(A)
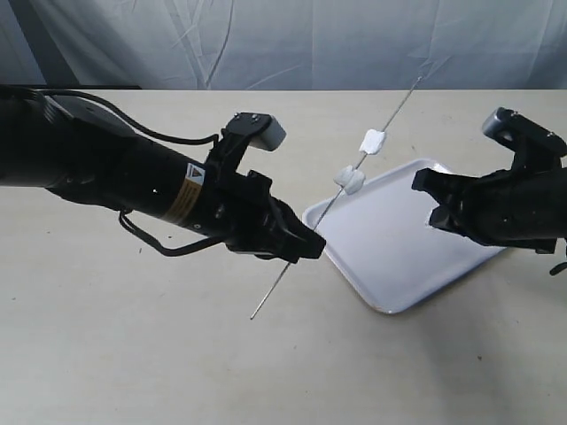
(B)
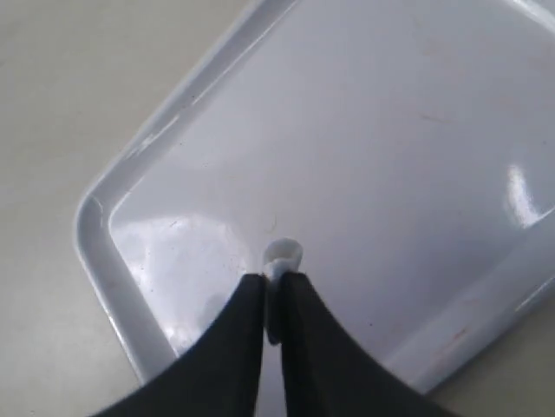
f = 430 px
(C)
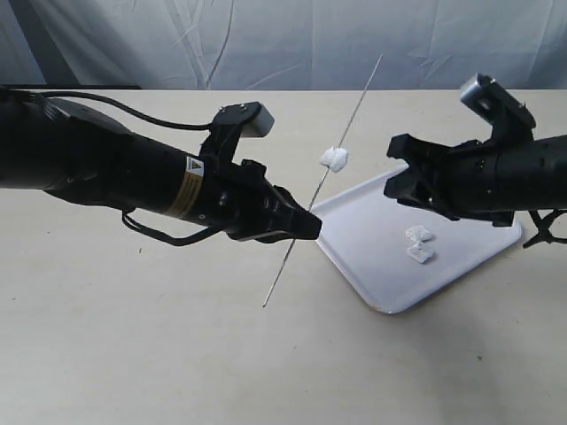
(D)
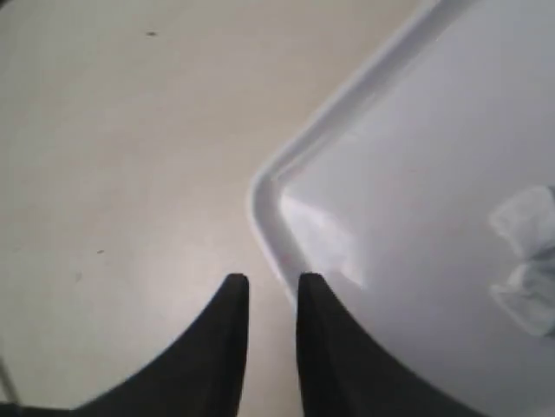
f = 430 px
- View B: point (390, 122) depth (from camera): 19.9 centimetres
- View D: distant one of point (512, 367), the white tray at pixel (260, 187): the white tray at pixel (260, 187)
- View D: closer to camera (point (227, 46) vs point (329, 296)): point (329, 296)
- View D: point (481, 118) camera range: 21.1 centimetres
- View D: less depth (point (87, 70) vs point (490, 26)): point (490, 26)
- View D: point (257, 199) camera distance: 28.5 centimetres
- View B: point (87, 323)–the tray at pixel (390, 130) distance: 20.6 centimetres
